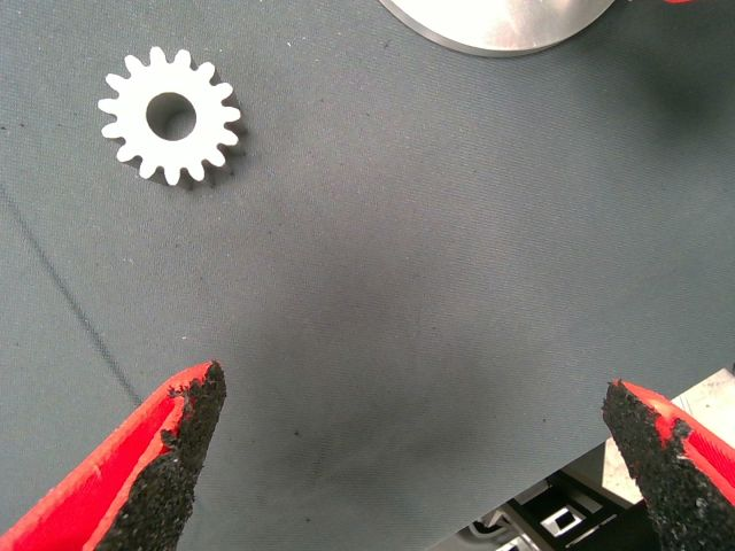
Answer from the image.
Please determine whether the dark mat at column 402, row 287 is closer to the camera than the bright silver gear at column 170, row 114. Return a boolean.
false
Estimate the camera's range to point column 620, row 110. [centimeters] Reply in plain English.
Point column 620, row 110 appears at a camera distance of 19.6 centimeters.
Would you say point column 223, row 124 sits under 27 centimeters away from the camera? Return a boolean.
true
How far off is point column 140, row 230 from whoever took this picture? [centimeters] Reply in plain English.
The estimated depth of point column 140, row 230 from the camera is 16.1 centimeters.
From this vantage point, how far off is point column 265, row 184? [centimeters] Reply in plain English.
Point column 265, row 184 has a depth from the camera of 16.9 centimeters.
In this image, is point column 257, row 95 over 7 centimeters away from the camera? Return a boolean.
true
